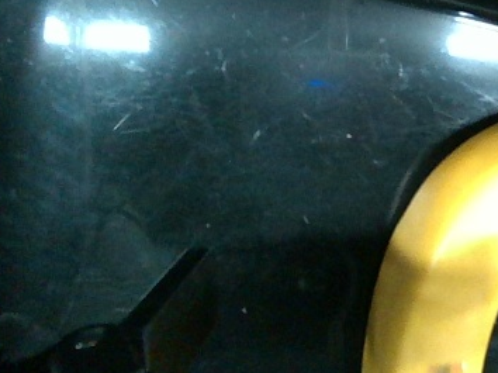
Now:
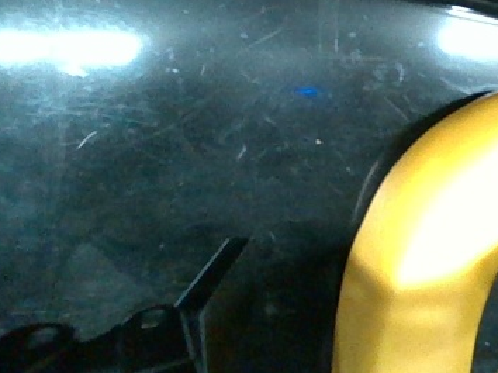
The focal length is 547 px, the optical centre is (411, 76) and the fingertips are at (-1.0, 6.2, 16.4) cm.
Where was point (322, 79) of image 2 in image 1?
[355, 80]
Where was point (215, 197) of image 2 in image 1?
[256, 183]
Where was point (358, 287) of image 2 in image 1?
[395, 278]
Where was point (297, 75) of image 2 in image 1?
[331, 75]
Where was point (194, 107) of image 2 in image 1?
[239, 102]
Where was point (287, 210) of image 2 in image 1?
[319, 197]
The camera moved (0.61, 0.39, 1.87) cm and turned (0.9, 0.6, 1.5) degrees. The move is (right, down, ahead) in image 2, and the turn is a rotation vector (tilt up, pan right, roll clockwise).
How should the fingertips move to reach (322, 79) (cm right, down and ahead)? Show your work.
Match in image 1: (355, 80)
Lens distortion: small
Without the rotation = (355, 80) rotated by (-0.9, -0.6, -1.5) degrees = (349, 90)
Parallax in x = 349 - 322 = 27 px
Pixels from centre = 349 - 411 = -62 px
Depth = (focal length * move right - pixels from centre * move ahead) / parallax = (547 * 0.61 - (-62) * 1.87) / 27 = (333.67 - (-115.94)) / 27 = 449.61 / 27 = 16.7 cm
Right of the camera = (x - centre x) * depth / focal length = (322 - 411) * 16.7 / 547 = -2.7 cm
Down from the camera = (y - centre y) * depth / focal length = (79 - 76) * 16.7 / 547 = 0.1 cm
Offset = (right, down, depth) - fingertips = (-2.7, 0.1, 16.7) - (-1.0, 6.2, 16.4) = (-1.7, -6.1, 0.3) cm
If I closed now, would that point be between the fingertips? no
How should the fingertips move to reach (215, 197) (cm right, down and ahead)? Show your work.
Match in image 1: (256, 183)
Lens distortion: small
Without the rotation = (256, 183) rotated by (-0.9, -0.6, -1.5) degrees = (252, 196)
Parallax in x = 252 - 215 = 37 px
Pixels from centre = 252 - 411 = -159 px
Depth = (focal length * move right - pixels from centre * move ahead) / parallax = (547 * 0.61 - (-159) * 1.87) / 37 = (333.67 - (-297.33)) / 37 = 631 / 37 = 17.1 cm
Right of the camera = (x - centre x) * depth / focal length = (215 - 411) * 17.1 / 547 = -6.1 cm
Down from the camera = (y - centre y) * depth / focal length = (197 - 76) * 17.1 / 547 = 3.8 cm
Offset = (right, down, depth) - fingertips = (-6.1, 3.8, 17.1) - (-1.0, 6.2, 16.4) = (-5.1, -2.4, 0.7) cm
If I closed now, would that point be between the fingertips? no
